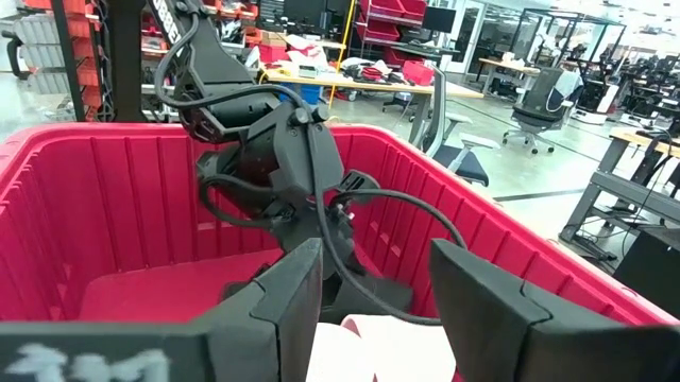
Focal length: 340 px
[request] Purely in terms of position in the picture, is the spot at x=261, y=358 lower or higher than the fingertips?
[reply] lower
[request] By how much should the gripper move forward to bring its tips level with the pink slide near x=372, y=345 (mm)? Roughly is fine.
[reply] 172
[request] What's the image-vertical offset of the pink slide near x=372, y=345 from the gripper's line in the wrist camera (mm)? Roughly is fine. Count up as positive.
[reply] -209
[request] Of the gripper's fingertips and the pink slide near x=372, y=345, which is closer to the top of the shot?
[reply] the gripper's fingertips
